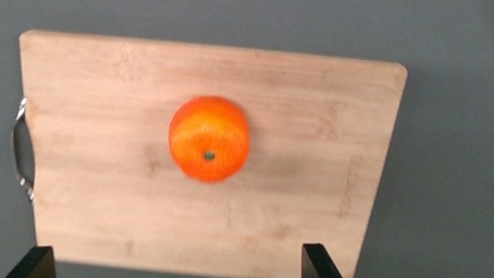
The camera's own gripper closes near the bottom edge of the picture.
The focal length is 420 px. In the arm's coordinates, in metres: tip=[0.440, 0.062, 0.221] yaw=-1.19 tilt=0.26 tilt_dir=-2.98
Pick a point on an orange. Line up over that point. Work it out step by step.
Orange: at (209, 129)
Where the gripper would land: (205, 119)
Offset right in the image ≈ 0.003 m
Offset up in the image ≈ -0.007 m
Image right, in the arm's axes = (cos(yaw), sin(yaw)) = (cos(-1.19), sin(-1.19)) = (0.372, -0.928)
Image up, in the arm's axes = (-sin(yaw), cos(yaw)) = (0.928, 0.372)
Move = offset right · image right + offset up · image up = 0.003 · (0.372, -0.928) + (-0.007) · (0.928, 0.372) = (-0.005, -0.005) m
New position = tip + move = (0.440, 0.062) + (-0.005, -0.005) = (0.435, 0.057) m
Length of the move = √((-0.005)² + (-0.005)²) = 0.007 m
Already lined up (within 0.02 m)? 0.007 < 0.02, so yes
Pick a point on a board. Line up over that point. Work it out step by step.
Board: at (114, 203)
Where the gripper would land: (205, 119)
Offset right in the image ≈ -0.094 m
Offset up in the image ≈ -0.108 m
Image right, in the arm's axes = (cos(yaw), sin(yaw)) = (cos(-1.19), sin(-1.19)) = (0.372, -0.928)
Image up, in the arm's axes = (-sin(yaw), cos(yaw)) = (0.928, 0.372)
Move = offset right · image right + offset up · image up = -0.094 · (0.372, -0.928) + (-0.108) · (0.928, 0.372) = (-0.135, 0.047) m
New position = tip + move = (0.440, 0.062) + (-0.135, 0.047) = (0.305, 0.109) m
Length of the move = √((-0.135)² + 0.047²) = 0.143 m
Already lined up (within 0.02 m)? 0.143 ≥ 0.02, so no
